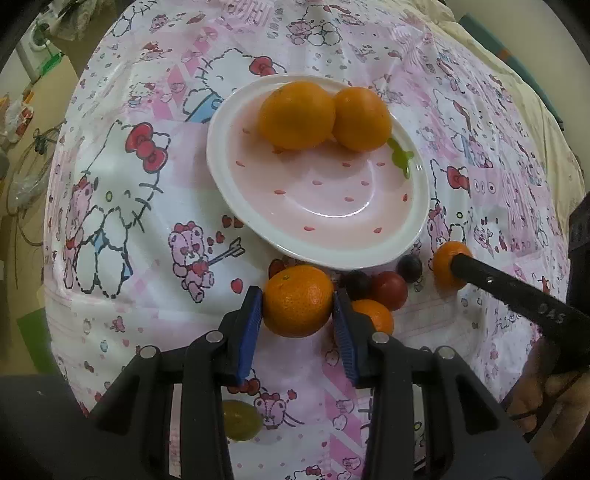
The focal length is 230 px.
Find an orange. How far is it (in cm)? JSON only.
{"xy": [299, 301], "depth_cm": 10.9}
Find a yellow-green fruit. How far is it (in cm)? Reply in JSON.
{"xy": [240, 421], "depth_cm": 10.0}
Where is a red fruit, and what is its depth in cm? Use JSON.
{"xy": [389, 290], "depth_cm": 15.7}
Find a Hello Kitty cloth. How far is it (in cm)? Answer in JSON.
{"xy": [122, 207], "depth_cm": 12.2}
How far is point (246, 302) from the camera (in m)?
0.10
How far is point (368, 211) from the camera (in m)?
0.19
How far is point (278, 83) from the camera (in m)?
0.18
